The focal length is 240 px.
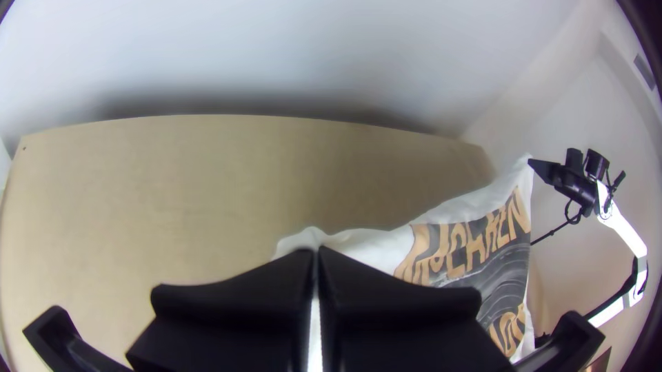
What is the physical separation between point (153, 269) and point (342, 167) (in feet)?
0.90

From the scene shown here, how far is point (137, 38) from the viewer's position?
0.913 feet

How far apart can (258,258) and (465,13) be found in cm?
71.3

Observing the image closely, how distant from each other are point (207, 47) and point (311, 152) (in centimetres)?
30.1

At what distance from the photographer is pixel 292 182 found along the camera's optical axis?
11.58 inches

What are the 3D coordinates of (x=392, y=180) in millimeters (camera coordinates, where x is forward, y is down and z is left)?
(374, -16, -127)

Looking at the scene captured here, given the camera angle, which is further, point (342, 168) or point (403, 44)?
point (403, 44)

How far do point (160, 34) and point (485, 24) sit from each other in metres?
0.81

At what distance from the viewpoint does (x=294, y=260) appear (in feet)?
0.27

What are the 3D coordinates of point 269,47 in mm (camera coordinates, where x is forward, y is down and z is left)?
(408, -287, 90)

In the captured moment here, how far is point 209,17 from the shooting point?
12.25 inches

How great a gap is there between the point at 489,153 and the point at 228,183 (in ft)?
3.83

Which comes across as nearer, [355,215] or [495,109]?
[355,215]

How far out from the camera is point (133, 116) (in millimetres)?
418

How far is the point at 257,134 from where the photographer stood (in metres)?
0.31

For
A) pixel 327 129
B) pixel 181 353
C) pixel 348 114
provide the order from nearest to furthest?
1. pixel 181 353
2. pixel 327 129
3. pixel 348 114

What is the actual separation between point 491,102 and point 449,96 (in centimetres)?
34.6

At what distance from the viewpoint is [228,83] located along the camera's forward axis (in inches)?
17.93

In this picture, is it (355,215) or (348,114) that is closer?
(355,215)

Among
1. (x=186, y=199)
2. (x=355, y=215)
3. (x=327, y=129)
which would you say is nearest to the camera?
(x=186, y=199)

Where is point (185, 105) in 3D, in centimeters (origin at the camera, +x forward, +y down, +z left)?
(46.1, -19.4, 29.4)

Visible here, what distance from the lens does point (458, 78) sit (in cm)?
62.3

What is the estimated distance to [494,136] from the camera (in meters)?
0.87
